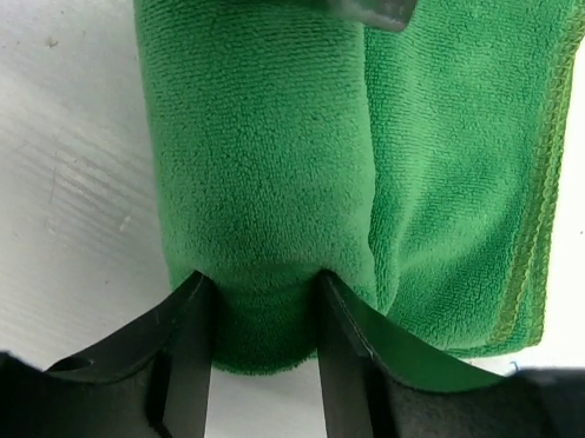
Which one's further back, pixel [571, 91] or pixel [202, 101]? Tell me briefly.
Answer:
Checking pixel [571, 91] against pixel [202, 101], the farther from the camera turns out to be pixel [571, 91].
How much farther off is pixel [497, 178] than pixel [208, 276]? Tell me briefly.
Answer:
Along the optical axis, pixel [497, 178] is offset behind pixel [208, 276] by 0.9 in.
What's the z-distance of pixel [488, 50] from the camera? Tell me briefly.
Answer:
Pixel [488, 50] lies at roughly 5.8 in from the camera.
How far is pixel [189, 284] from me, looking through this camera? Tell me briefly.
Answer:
Pixel [189, 284] is at a depth of 4.9 in.
